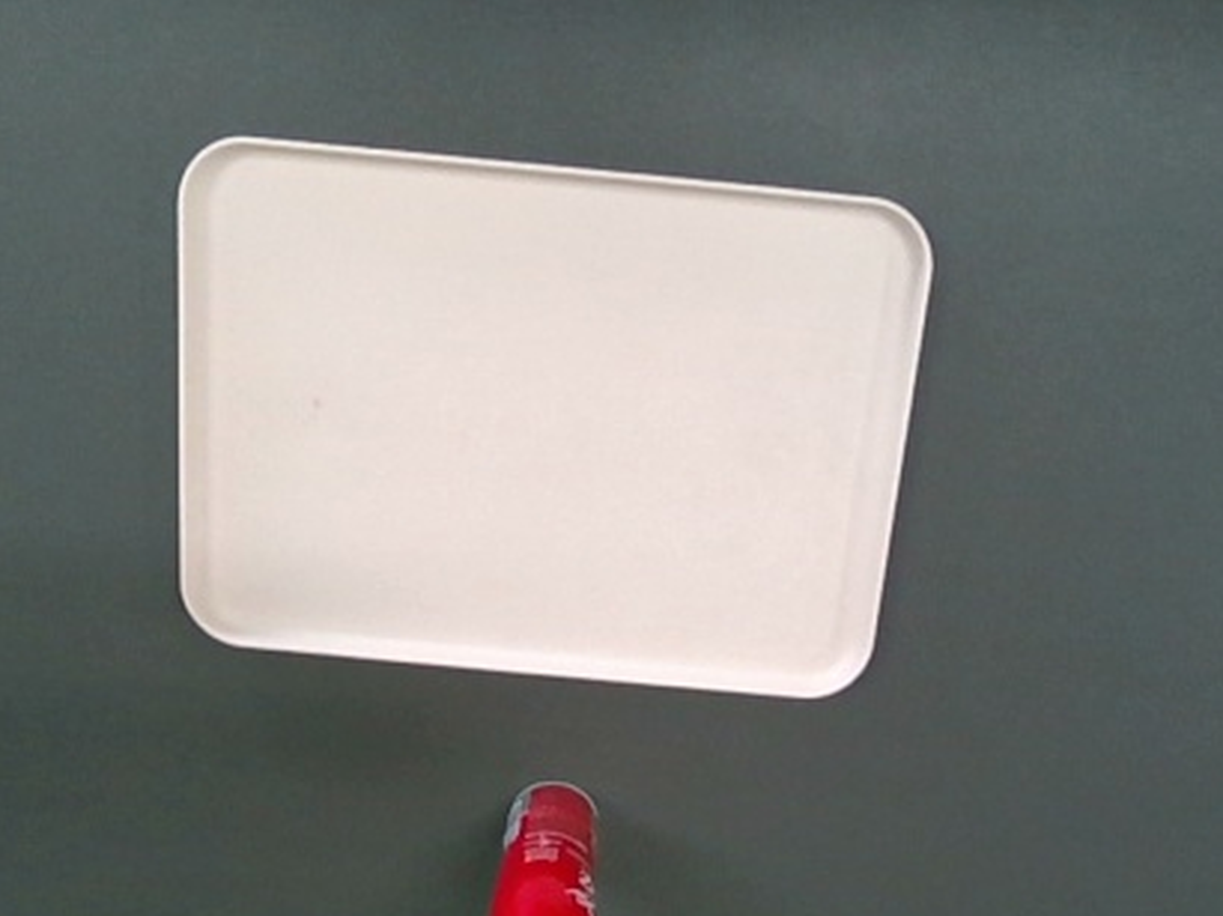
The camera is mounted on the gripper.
(1) To place the tray located at (553, 416) at the coke bottle, would a person move it down or up in the picture? Answer in JSON.
Solution: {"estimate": "down"}
(2) Quick one: the tray located at (553, 416) narrower than 0.5 metres? Answer in JSON.
Solution: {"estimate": true}
